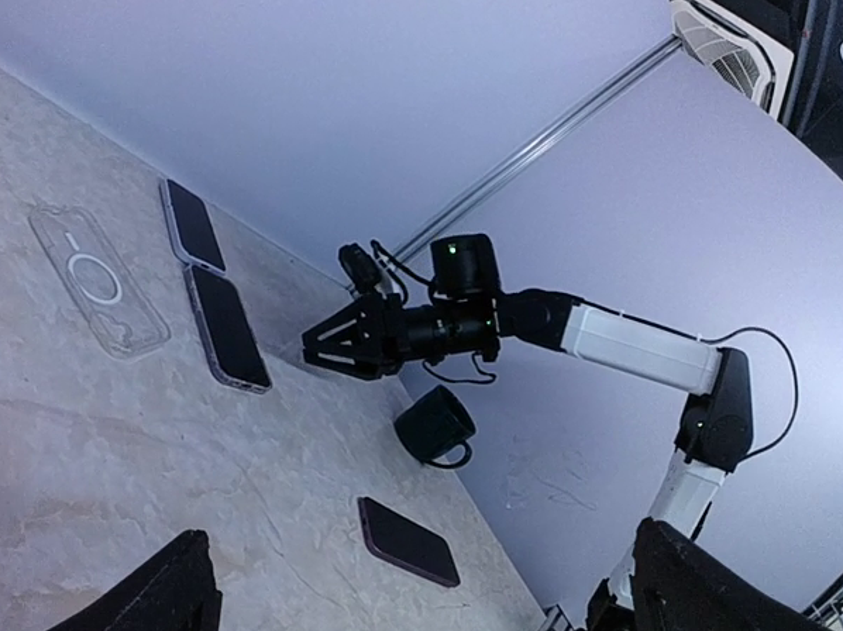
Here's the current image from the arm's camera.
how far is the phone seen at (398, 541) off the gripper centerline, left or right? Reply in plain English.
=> 2.0 cm left, roughly.
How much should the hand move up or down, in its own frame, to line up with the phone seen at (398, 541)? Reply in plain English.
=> It's 32.7 cm down in the gripper's frame.
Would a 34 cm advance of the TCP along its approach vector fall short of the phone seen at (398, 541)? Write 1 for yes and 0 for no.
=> 0
